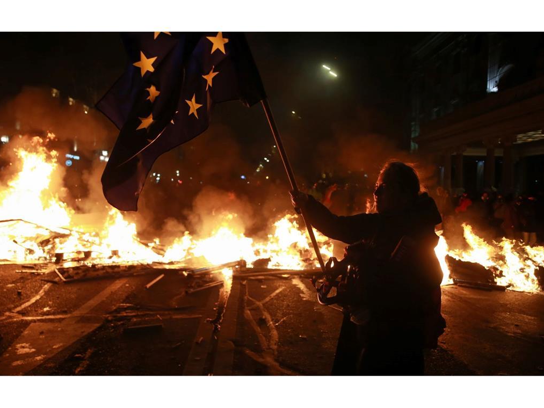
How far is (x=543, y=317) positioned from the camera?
5282 millimetres

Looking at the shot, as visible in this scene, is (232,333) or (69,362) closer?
(69,362)

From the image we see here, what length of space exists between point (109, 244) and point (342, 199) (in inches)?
247

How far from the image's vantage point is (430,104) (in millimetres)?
32083

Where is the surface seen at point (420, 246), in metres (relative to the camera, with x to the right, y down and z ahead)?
(0.82, 0.24, 1.97)

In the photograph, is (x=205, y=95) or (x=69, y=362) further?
(x=69, y=362)

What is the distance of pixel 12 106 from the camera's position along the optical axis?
29.2 metres

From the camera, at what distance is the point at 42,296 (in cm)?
556

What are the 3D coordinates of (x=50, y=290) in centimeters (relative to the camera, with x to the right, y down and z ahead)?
(-375, 147, 583)

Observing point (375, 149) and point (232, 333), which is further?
point (375, 149)

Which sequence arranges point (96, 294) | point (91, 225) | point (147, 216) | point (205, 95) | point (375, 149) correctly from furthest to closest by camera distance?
point (375, 149) → point (147, 216) → point (91, 225) → point (96, 294) → point (205, 95)

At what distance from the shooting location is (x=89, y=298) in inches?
218

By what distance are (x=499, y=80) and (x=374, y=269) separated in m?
25.5

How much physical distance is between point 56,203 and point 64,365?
33.0 feet

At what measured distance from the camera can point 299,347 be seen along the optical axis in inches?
159

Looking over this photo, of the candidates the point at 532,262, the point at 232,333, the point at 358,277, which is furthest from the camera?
the point at 532,262

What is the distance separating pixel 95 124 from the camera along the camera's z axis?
19.5 m

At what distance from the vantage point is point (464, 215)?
1238 centimetres

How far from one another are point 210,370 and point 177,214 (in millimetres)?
11755

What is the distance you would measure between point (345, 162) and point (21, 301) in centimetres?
1514

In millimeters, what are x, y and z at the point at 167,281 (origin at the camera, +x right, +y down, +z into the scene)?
(-1995, 1483, 6652)

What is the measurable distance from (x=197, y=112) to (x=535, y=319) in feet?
18.1

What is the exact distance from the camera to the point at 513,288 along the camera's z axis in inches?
266
